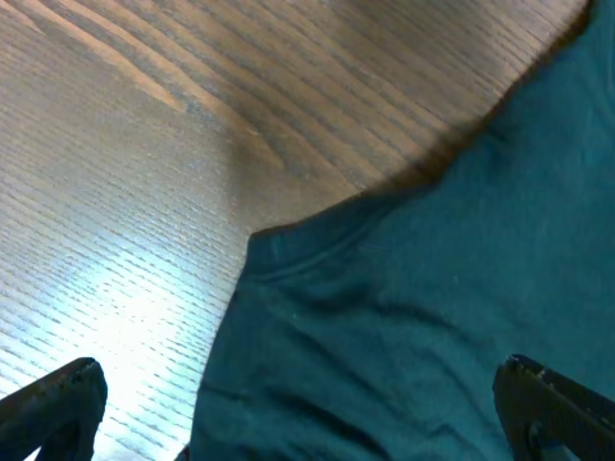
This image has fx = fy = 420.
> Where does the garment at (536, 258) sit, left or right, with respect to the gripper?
Right
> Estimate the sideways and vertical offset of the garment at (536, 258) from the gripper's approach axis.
Right 0.145 meters, down 0.055 meters
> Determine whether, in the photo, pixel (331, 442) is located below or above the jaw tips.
Below
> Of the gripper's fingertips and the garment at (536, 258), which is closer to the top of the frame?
The garment at (536, 258)
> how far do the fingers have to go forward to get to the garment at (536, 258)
0.151 meters
